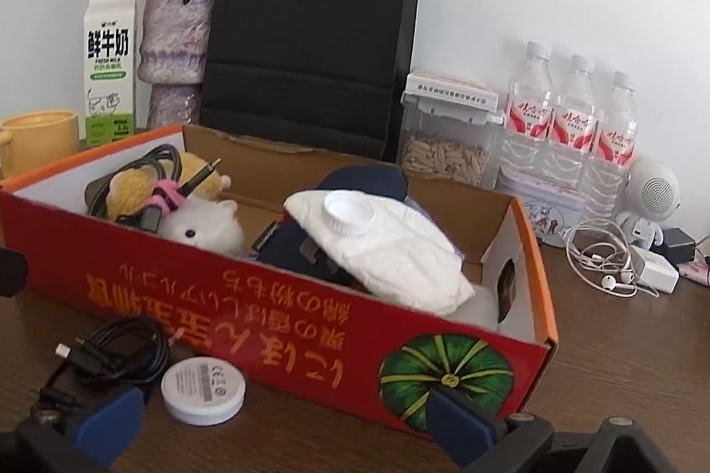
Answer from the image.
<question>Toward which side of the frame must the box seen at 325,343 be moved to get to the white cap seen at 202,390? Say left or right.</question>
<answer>left</answer>
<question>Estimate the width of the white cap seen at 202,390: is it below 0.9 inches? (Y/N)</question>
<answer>N</answer>
